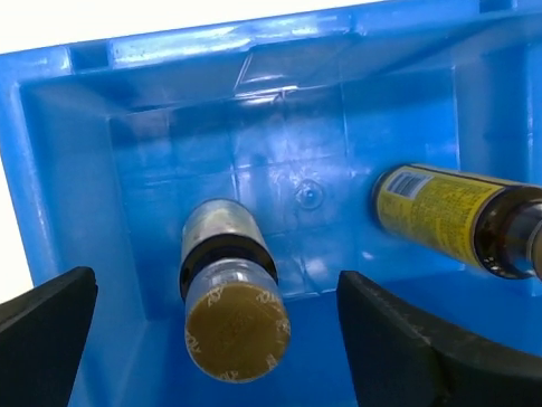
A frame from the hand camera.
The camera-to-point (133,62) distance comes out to 5.6 in.
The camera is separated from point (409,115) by 10.6 in.
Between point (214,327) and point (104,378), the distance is 3.4 in.
